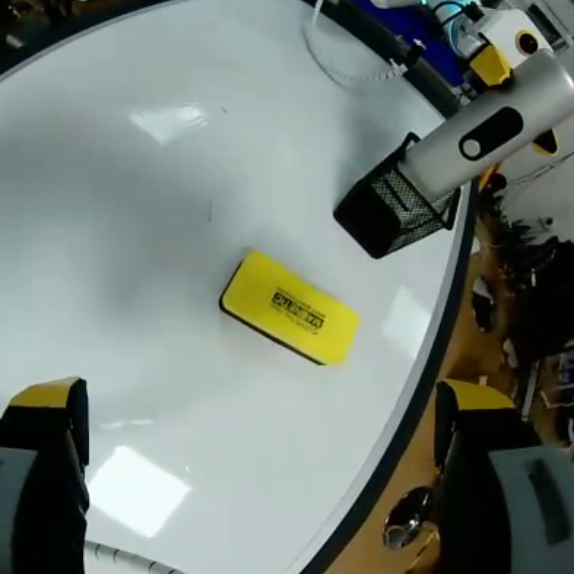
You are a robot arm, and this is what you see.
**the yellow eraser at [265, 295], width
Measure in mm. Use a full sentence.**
The width of the yellow eraser at [265, 295] is 51 millimeters.

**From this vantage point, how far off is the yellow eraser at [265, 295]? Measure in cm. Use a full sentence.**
The range from the camera to the yellow eraser at [265, 295] is 22.2 centimeters.

